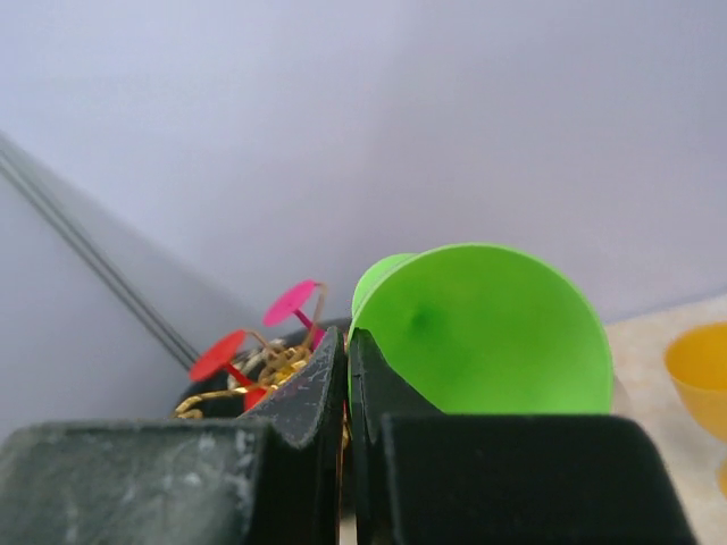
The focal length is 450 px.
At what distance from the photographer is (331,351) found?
0.386 ft

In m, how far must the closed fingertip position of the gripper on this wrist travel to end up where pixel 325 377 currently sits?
0.051

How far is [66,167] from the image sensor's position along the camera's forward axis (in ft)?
2.843

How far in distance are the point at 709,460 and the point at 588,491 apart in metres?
0.571

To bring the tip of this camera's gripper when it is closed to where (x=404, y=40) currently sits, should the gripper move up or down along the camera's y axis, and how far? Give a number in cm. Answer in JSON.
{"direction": "up", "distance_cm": 32.7}

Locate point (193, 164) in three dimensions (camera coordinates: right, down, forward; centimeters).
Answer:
(-29.9, -19.8, 78.1)

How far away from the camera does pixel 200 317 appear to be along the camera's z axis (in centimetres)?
99.1

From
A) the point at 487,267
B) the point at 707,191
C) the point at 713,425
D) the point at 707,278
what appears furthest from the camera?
the point at 707,278

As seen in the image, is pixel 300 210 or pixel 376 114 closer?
pixel 376 114

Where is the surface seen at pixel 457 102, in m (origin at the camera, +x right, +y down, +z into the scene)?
(0.126, -0.234, 0.597)

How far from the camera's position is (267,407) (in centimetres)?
8.4

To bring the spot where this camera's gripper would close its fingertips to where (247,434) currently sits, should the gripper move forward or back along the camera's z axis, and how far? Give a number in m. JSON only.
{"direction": "back", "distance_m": 0.116}

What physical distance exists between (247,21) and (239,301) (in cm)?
52.5

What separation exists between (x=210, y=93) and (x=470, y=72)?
1.321 ft

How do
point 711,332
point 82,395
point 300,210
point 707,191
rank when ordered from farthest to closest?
point 82,395, point 300,210, point 707,191, point 711,332

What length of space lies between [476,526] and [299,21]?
687mm

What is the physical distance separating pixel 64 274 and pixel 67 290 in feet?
0.111

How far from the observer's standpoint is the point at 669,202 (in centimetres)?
57.9

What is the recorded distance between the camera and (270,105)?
680 mm

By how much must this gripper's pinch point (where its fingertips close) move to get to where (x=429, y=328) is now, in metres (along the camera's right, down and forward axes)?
(0.034, 0.003, 0.051)

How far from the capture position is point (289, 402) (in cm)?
8.5

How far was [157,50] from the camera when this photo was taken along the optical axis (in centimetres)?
68.9

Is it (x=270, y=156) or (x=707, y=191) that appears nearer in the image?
(x=707, y=191)

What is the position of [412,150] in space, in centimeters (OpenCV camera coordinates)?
(7.2, -18.4, 65.1)

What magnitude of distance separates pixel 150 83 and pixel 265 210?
0.898 feet

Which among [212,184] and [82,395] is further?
[82,395]

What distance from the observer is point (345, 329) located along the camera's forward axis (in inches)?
28.40
